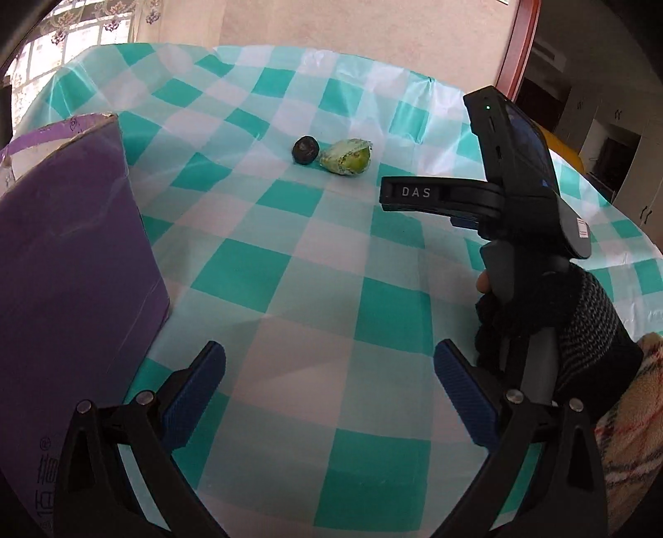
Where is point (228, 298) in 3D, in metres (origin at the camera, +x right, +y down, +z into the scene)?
(-0.067, 0.017, 0.157)

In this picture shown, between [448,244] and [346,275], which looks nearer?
[346,275]

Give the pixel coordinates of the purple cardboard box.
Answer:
(71, 265)

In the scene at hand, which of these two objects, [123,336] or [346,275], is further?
[346,275]

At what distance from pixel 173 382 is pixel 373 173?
33.7cm

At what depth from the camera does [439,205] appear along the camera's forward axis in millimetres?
141

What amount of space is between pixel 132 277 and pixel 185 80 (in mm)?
327

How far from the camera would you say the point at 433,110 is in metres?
0.313

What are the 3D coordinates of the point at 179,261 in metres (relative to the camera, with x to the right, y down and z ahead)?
(-0.113, -0.008, 0.168)

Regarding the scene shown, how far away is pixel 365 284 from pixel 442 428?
4.57 inches

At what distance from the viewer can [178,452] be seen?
85 millimetres

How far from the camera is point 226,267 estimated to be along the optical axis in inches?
6.85

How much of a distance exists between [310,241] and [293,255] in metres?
0.024

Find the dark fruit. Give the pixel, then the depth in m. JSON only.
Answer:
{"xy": [306, 150], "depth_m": 0.306}

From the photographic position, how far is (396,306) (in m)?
0.181

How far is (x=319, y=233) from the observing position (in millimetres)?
221

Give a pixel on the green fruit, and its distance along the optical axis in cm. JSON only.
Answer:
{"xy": [347, 157], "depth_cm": 28.1}

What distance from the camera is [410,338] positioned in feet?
0.534

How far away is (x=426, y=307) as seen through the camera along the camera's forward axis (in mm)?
186

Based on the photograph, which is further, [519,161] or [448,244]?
[448,244]
